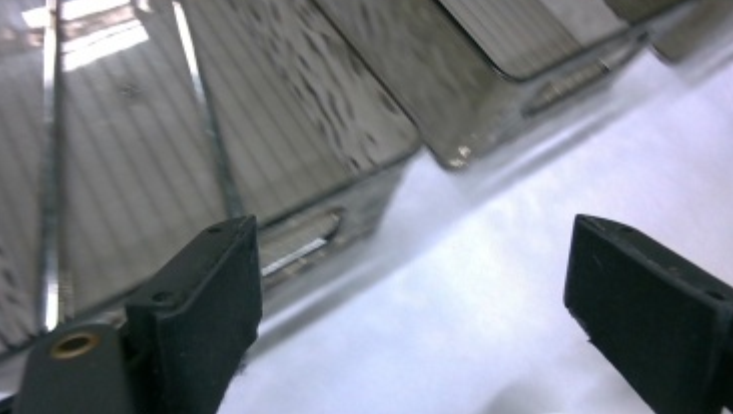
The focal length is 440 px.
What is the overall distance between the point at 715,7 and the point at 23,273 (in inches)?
15.81

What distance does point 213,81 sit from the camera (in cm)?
23.9

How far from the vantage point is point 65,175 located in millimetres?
205

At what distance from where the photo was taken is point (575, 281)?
94 millimetres

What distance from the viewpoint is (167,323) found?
0.062 meters

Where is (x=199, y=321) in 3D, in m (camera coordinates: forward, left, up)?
(0.069, 0.026, -0.018)

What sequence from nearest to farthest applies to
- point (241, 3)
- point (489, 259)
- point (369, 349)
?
1. point (369, 349)
2. point (489, 259)
3. point (241, 3)

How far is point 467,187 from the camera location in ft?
0.774

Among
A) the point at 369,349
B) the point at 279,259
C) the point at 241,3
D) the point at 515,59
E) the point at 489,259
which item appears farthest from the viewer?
the point at 515,59

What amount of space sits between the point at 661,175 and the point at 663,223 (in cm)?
3.4

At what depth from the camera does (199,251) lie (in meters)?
0.082

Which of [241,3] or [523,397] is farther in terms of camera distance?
[241,3]

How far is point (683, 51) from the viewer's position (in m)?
0.293

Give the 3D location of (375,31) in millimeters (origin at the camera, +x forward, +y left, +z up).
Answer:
(230, -5, 93)

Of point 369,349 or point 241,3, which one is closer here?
point 369,349

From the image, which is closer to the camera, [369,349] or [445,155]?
[369,349]

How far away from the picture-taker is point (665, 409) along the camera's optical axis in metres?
0.072

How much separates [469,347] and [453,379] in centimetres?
1.7

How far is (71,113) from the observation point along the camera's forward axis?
21.9 cm

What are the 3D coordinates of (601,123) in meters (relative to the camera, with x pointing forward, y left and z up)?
(0.270, -0.149, 0.053)

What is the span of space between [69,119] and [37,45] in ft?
0.170

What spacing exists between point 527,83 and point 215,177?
15.0 centimetres

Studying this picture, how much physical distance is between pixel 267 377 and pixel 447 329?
0.083 meters
